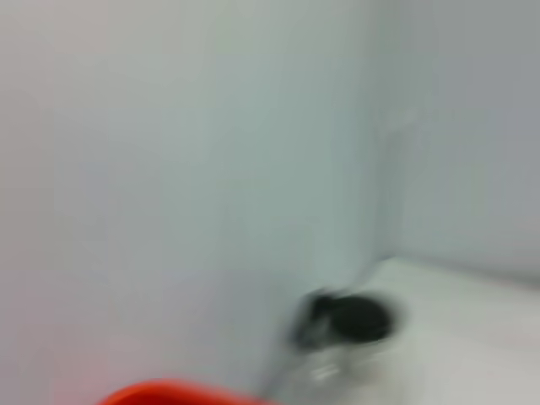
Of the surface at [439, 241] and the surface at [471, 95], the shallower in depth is the surface at [471, 95].
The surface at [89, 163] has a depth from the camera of 36 cm.
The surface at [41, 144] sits 33 cm from the camera.
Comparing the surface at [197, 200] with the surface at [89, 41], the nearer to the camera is the surface at [89, 41].
